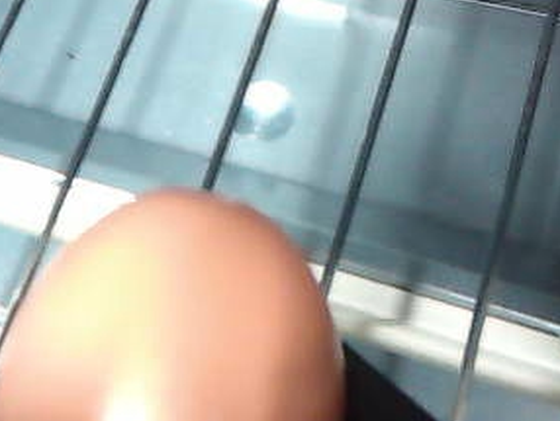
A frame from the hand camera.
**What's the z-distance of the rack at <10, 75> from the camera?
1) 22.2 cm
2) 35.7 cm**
1)

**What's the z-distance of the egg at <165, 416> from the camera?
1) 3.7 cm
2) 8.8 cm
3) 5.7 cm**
2)

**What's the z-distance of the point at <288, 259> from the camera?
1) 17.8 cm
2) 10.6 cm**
2)

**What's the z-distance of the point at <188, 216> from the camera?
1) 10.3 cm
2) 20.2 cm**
1)

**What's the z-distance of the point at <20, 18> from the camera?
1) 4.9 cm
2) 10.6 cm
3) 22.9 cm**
3)

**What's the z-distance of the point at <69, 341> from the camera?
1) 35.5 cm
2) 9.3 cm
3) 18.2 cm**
2)

